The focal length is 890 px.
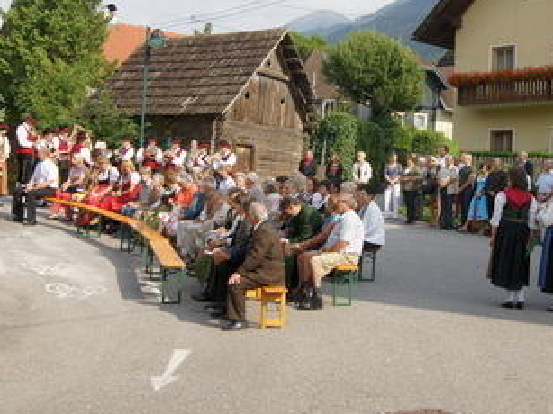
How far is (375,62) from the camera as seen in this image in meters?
57.7

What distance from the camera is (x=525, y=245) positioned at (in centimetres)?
1173

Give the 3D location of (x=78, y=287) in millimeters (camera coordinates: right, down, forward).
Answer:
(-2769, 1124, 12843)

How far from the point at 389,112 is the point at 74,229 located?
138 feet

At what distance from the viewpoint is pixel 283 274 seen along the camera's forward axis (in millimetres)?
10798

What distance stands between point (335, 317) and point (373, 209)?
318 cm

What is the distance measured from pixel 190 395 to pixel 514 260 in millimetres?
5741

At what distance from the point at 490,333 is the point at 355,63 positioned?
161 ft

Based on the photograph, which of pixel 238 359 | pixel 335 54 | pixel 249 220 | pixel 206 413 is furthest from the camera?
pixel 335 54

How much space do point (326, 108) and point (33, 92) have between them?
33.5 meters

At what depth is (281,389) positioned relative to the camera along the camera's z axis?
7701 mm

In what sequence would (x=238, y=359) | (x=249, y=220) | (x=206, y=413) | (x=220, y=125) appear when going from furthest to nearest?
(x=220, y=125), (x=249, y=220), (x=238, y=359), (x=206, y=413)

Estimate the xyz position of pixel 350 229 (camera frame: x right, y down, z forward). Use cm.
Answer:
(100, 30, 1196)

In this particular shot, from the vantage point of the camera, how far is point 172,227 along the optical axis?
52.3 feet

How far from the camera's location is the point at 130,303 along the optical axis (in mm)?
12045

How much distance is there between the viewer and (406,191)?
78.8 ft

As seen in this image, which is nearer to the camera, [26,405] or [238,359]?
[26,405]

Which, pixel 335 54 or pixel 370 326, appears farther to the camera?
pixel 335 54

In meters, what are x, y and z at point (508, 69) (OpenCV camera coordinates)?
(8.97, -5.33, 33.59)

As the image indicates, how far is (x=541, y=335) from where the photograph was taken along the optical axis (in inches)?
391

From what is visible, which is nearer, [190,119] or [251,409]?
[251,409]

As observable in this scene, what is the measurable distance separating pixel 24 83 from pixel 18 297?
26.9 metres

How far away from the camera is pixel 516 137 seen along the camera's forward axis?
34.0m
